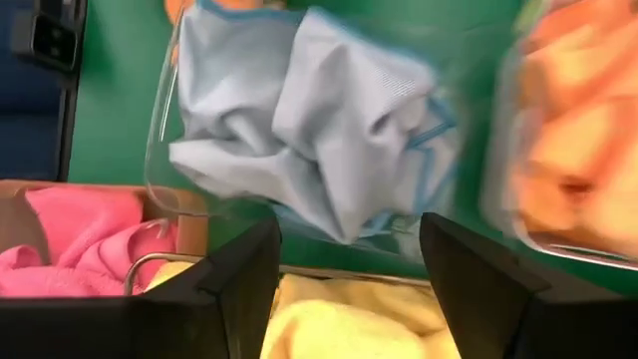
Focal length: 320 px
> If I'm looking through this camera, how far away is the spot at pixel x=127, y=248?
27 centimetres.
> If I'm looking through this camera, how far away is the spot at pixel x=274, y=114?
22 centimetres.
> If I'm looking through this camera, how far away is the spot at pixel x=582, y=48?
20 centimetres.
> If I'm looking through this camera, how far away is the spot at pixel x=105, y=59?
35 centimetres.
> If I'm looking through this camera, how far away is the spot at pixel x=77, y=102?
35 centimetres.
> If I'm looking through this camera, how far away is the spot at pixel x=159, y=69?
34 centimetres.
